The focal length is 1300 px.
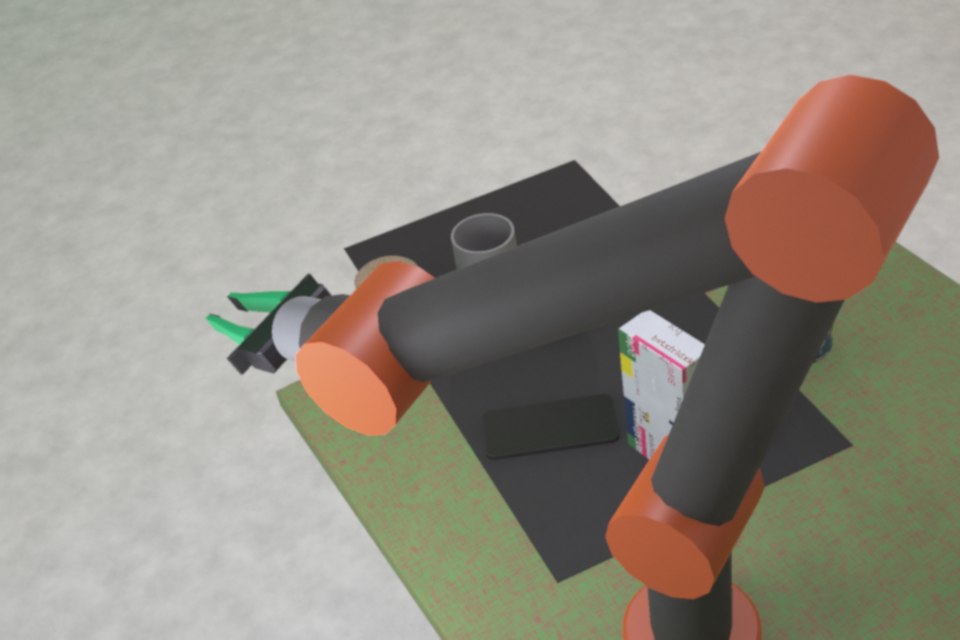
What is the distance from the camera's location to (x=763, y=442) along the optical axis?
0.929m

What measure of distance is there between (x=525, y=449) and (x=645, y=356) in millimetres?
198

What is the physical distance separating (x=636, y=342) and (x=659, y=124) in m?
1.947

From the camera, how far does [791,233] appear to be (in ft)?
2.459

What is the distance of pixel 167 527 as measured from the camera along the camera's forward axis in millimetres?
2373

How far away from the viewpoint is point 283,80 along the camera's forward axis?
351.8 cm

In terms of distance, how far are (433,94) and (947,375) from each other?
7.086ft

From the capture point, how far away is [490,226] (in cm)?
156.4

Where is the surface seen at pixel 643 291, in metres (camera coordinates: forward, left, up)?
(0.839, -0.105, 0.018)

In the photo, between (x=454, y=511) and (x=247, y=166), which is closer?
(x=454, y=511)

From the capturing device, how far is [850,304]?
1.495 metres

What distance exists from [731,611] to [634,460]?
256mm

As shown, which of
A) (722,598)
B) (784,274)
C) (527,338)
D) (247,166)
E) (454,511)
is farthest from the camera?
(247,166)

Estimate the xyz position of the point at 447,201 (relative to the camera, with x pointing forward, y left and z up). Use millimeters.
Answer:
(3004, 75, 273)

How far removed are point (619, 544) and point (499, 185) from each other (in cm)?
203.5

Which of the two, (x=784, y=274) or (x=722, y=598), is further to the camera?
(x=722, y=598)

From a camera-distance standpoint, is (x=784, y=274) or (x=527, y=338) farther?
(x=527, y=338)

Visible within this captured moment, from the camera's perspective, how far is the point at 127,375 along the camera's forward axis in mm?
2702

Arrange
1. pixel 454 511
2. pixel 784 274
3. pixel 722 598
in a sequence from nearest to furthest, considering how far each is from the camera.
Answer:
pixel 784 274, pixel 722 598, pixel 454 511

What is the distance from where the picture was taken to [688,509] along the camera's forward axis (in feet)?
3.269

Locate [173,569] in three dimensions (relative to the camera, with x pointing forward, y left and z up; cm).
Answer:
(229.8, 54.1, -44.0)

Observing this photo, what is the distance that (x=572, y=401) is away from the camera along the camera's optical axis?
1.427 metres

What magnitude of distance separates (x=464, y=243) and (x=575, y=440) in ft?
1.018
